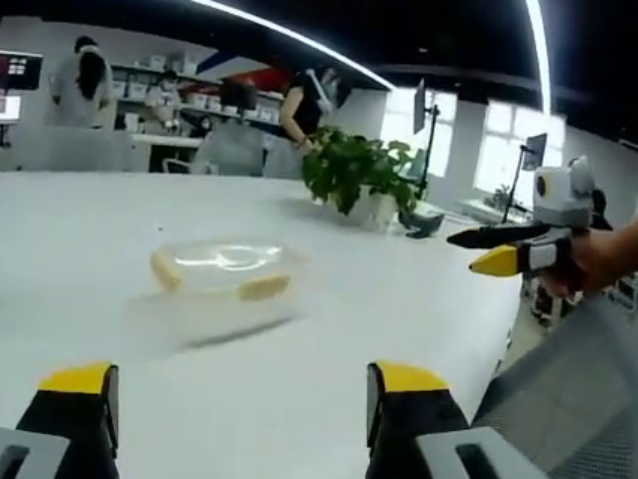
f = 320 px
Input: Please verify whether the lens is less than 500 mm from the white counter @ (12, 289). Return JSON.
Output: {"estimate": true}
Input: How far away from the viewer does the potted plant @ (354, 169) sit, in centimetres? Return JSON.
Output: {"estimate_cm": 85.7}
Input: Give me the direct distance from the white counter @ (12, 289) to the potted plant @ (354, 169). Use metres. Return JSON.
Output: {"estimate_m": 0.809}
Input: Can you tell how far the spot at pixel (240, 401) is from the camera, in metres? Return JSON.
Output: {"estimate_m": 0.242}
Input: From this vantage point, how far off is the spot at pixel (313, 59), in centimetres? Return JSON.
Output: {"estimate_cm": 557.3}
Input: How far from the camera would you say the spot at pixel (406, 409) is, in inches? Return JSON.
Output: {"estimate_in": 3.1}
